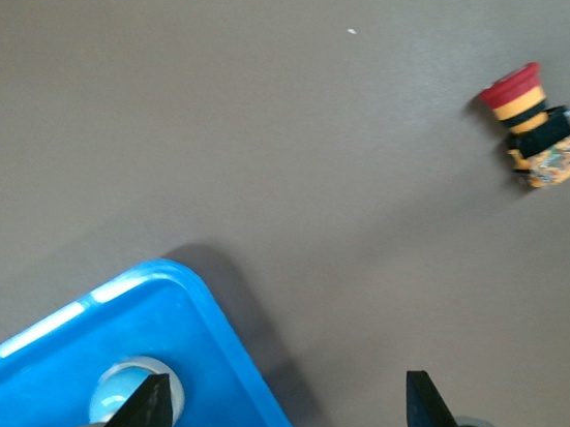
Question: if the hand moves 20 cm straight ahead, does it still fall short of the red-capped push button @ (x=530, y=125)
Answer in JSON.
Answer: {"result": false}

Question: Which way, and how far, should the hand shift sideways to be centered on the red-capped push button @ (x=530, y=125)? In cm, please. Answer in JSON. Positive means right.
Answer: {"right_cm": 15.2}

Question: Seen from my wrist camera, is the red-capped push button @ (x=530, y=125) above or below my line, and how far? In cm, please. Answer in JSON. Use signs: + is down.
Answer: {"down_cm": -11.9}

